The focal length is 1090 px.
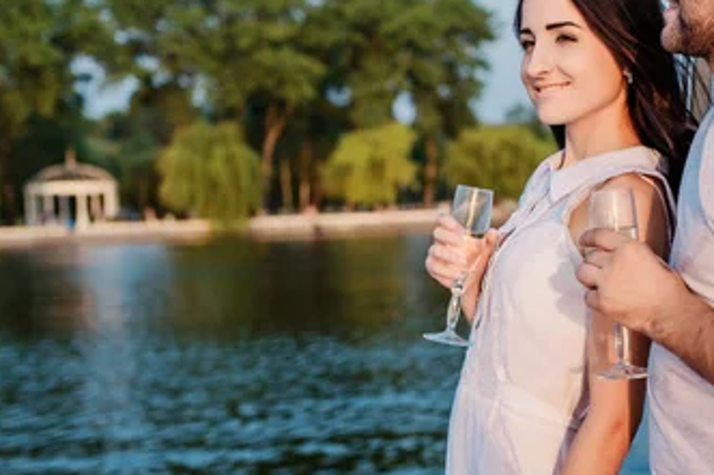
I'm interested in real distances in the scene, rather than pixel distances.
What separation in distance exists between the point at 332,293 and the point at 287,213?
27248 millimetres

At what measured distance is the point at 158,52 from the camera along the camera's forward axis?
48898 mm

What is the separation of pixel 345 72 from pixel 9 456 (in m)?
42.9

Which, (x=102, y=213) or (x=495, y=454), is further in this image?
(x=102, y=213)

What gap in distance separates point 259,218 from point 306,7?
11292mm

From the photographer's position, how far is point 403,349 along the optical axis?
14274 millimetres

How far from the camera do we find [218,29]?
47.6 metres

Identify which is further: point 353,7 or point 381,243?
point 353,7

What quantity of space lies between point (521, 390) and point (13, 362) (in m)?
13.9

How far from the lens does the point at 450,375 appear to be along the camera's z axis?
1247cm

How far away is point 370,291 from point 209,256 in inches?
427

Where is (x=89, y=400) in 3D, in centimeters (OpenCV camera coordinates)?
(-283, 174, 1184)

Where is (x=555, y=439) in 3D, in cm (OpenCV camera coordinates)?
(28, 28, 150)

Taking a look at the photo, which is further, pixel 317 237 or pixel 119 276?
pixel 317 237

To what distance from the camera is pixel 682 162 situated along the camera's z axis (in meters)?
1.60

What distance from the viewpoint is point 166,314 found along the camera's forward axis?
18.7 metres

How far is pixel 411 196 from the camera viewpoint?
53081mm

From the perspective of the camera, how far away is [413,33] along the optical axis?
4914 centimetres

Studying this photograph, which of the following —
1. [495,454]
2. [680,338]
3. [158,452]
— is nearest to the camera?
[680,338]

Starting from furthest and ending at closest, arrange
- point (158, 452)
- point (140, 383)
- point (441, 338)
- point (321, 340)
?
point (321, 340) → point (140, 383) → point (158, 452) → point (441, 338)

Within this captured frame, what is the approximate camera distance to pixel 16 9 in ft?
143

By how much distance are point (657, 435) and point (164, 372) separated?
40.7ft

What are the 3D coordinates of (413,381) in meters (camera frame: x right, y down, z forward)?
(0.64, 1.62, 12.21)
